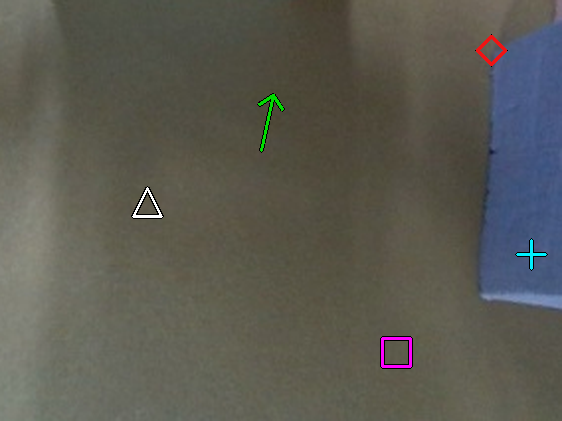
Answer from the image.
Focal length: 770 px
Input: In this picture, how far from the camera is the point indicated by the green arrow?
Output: 7.0 in
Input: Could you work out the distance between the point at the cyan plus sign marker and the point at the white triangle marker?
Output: 3.1 in
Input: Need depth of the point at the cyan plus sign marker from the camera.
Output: 6.6 in
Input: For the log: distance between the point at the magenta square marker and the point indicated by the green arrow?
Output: 2.5 in
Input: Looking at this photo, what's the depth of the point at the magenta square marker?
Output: 7.1 in
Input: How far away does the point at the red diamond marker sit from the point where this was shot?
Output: 7.6 in
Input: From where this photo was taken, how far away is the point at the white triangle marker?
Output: 6.6 in
